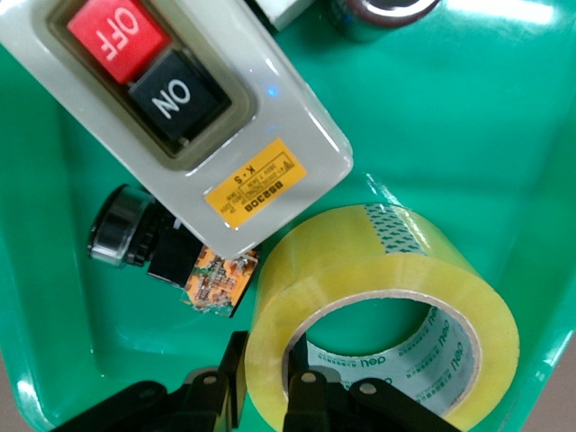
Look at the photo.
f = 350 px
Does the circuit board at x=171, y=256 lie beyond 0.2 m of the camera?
No.
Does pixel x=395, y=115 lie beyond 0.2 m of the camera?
No.
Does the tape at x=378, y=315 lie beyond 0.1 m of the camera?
Yes.
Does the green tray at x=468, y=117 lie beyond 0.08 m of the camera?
Yes.
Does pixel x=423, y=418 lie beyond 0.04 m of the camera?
Yes.
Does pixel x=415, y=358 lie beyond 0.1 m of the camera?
Yes.
